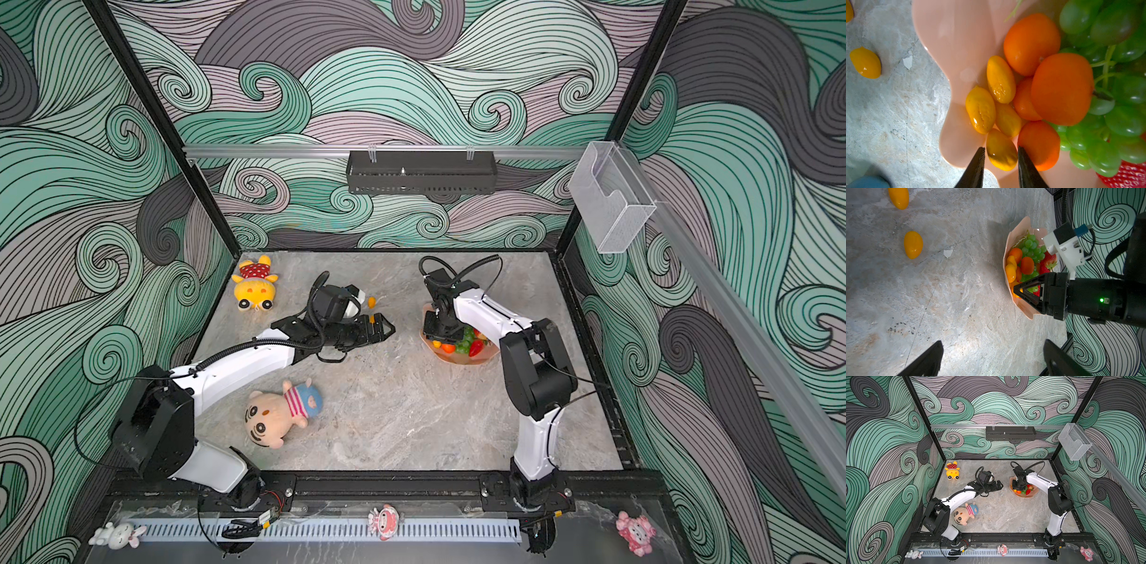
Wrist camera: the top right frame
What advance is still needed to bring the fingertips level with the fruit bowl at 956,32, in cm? 1.8 centimetres
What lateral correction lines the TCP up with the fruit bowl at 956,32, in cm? 2.9 centimetres to the left
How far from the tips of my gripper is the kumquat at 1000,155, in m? 0.004 metres
